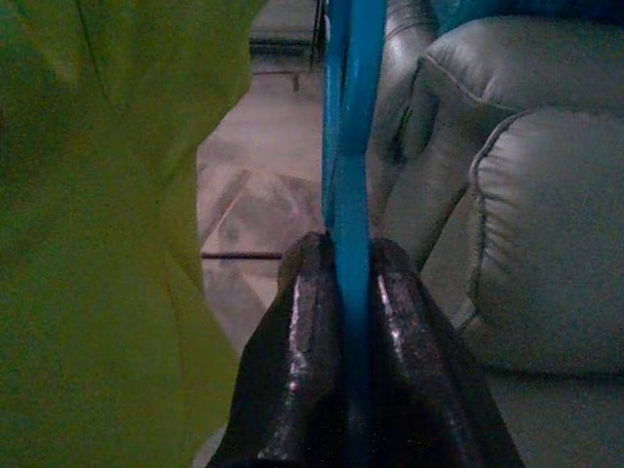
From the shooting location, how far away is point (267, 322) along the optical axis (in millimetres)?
67

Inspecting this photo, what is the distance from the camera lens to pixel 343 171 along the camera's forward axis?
0.288 feet

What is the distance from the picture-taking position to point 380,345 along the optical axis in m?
0.064

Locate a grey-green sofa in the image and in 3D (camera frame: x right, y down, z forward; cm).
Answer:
(526, 215), at (17.8, -1.2, 32.3)

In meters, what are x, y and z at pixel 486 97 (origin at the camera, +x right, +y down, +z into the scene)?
(0.183, -0.139, 0.411)

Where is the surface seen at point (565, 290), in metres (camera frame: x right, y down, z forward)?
(0.202, 0.047, 0.311)

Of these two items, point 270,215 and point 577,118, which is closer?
point 577,118

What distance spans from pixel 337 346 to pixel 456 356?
0.019 meters

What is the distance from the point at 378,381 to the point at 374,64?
0.060 m

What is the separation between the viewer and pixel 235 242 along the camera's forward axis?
911 mm

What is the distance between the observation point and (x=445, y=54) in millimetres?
494

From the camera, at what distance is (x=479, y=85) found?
428mm

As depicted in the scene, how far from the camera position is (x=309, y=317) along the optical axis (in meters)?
0.064

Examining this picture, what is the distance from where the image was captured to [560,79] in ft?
1.327

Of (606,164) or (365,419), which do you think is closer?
(365,419)

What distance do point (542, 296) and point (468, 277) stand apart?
0.189 ft

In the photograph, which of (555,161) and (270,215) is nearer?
(555,161)

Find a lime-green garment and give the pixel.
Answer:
(108, 195)

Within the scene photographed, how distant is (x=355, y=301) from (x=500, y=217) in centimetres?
30.3

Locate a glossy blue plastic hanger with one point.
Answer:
(350, 117)
